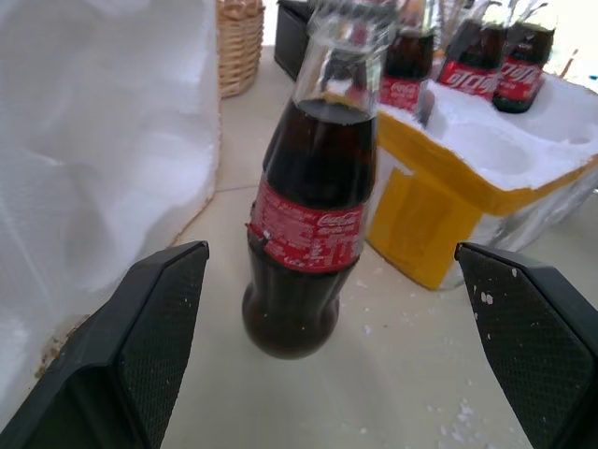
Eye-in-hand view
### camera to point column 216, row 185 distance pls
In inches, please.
13.0 inches

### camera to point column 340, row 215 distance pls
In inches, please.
6.2 inches

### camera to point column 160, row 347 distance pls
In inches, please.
2.7 inches

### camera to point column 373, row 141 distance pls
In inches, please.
6.0 inches

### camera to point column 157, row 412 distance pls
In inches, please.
2.7 inches

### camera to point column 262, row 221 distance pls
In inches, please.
6.8 inches

